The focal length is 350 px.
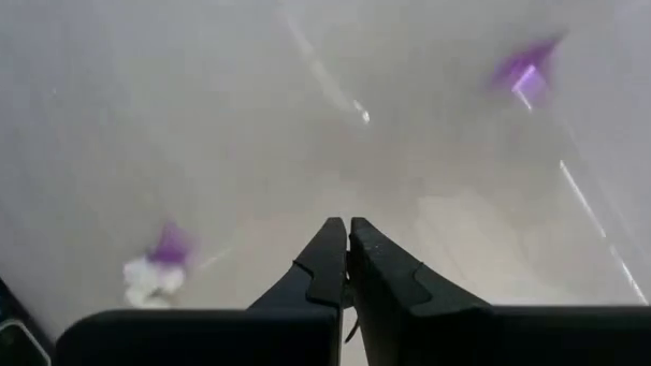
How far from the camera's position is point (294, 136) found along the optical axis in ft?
0.529

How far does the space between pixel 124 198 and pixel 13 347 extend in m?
0.136

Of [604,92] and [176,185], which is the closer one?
[604,92]

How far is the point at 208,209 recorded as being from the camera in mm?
183

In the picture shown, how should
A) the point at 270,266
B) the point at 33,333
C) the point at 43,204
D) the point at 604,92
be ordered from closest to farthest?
1. the point at 604,92
2. the point at 270,266
3. the point at 43,204
4. the point at 33,333

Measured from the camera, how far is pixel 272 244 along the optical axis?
0.179 metres

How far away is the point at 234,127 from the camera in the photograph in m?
0.168

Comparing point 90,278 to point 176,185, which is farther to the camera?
point 90,278

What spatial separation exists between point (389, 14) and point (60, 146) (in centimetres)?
19.3

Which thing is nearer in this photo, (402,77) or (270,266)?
(402,77)

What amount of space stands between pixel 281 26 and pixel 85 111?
121mm

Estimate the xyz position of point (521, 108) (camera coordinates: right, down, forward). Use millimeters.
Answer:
(75, -28, 136)

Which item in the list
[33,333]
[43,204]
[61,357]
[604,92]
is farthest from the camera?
[33,333]

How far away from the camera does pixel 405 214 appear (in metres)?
0.158

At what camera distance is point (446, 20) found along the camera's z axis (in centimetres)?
13.4

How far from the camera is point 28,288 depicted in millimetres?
239

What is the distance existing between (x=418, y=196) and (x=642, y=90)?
0.285 ft

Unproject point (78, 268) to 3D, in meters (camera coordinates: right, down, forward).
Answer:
(-0.156, 0.055, 0.220)

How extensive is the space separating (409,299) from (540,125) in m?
0.108

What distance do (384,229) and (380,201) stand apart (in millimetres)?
13

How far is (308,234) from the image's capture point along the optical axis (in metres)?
0.172

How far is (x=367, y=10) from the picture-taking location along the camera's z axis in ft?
0.460

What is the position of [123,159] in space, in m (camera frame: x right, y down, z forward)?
(-0.110, -0.013, 0.190)
